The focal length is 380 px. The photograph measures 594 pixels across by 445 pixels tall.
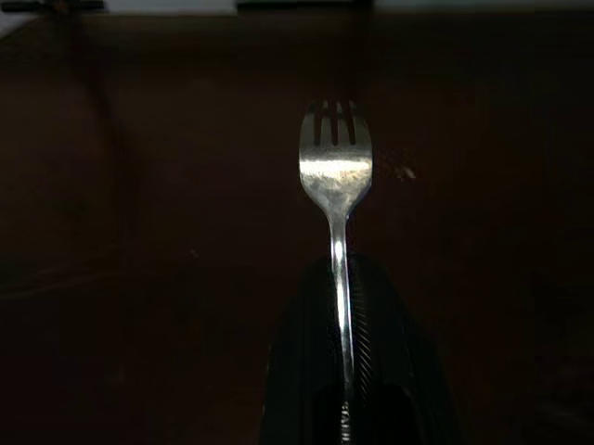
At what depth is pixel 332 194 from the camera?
11.2cm

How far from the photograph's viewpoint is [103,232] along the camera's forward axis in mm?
219

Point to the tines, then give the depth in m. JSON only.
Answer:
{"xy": [334, 139], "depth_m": 0.122}

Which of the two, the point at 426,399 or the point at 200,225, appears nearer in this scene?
the point at 426,399

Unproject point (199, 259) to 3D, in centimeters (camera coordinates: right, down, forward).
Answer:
(-5.3, 2.1, 20.2)

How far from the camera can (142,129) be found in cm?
30.2

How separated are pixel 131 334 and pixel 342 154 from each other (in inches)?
5.01

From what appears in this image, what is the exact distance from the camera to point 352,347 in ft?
0.252

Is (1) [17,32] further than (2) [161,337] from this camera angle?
Yes

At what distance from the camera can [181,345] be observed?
0.167m

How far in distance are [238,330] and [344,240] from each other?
3.44 inches

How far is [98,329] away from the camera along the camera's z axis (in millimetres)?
174

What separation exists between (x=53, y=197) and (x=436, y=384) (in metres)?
0.258

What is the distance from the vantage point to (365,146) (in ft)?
0.399

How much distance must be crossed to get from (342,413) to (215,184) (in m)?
0.196

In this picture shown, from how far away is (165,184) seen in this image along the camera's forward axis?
0.250 m

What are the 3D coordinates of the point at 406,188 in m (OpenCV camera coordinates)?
(0.068, -0.019, 0.238)

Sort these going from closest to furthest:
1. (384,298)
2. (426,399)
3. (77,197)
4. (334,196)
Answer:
(426,399) < (384,298) < (334,196) < (77,197)
